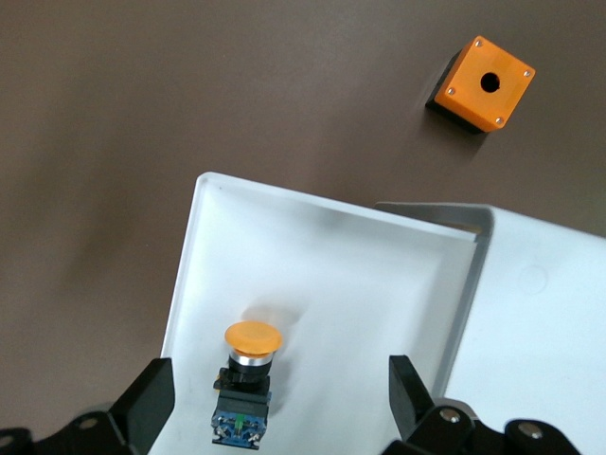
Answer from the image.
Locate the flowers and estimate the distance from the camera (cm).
I can't tell, because I don't see any flowers.

Locate the button and estimate the distance from the camera (cm).
[248, 383], 23.8 cm

